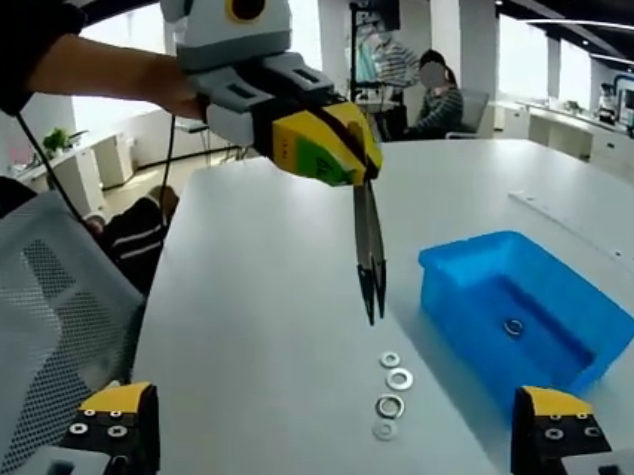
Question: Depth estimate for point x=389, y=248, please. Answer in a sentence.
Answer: Point x=389, y=248 appears at a camera distance of 0.356 m.

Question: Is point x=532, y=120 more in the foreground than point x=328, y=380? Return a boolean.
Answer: false

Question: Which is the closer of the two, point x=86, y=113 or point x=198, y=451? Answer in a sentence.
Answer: Point x=86, y=113 and point x=198, y=451 differ in depth, and the closer of them is point x=198, y=451.

